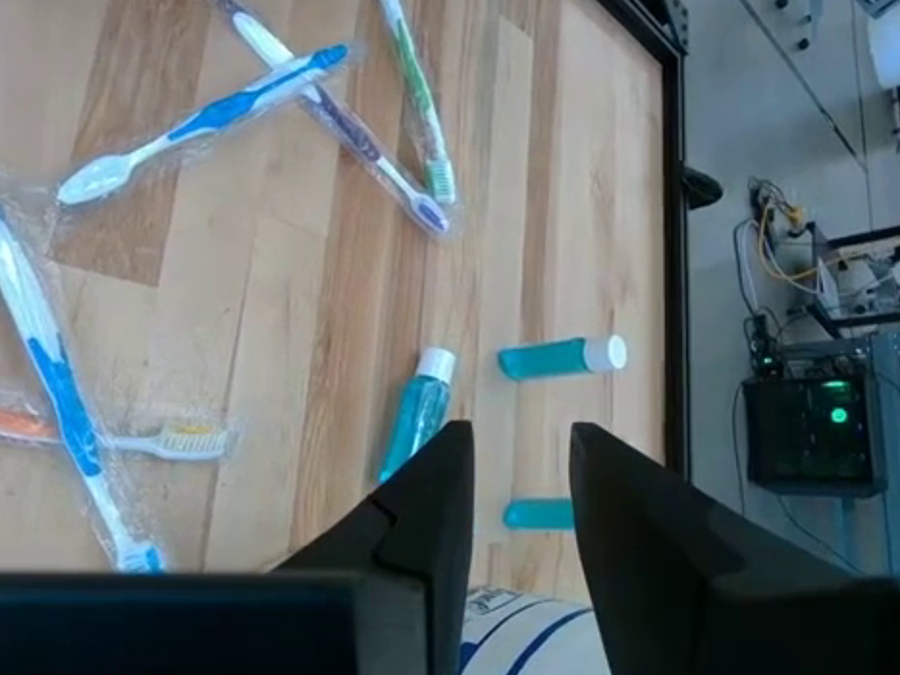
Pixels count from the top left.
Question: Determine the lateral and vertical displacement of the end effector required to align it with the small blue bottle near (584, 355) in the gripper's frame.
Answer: right 7.0 cm / down 9.9 cm

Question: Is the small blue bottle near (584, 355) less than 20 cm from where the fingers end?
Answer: no

